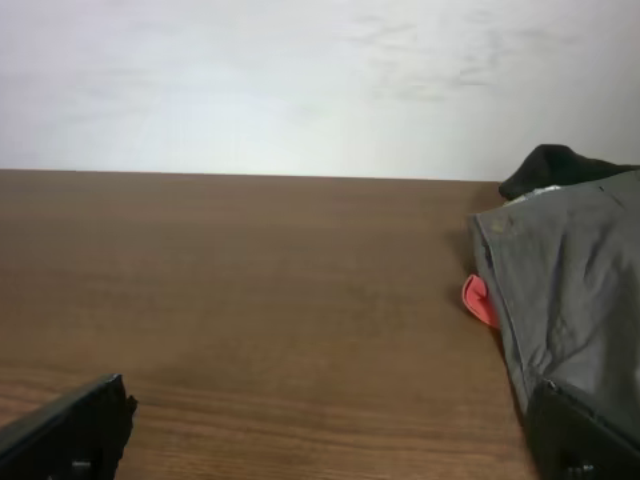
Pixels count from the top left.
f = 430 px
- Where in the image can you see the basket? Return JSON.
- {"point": null}
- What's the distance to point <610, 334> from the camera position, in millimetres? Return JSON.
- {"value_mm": 289}
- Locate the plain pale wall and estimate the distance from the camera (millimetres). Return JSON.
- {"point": [239, 80], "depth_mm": 573}
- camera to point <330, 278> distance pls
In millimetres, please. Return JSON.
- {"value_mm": 421}
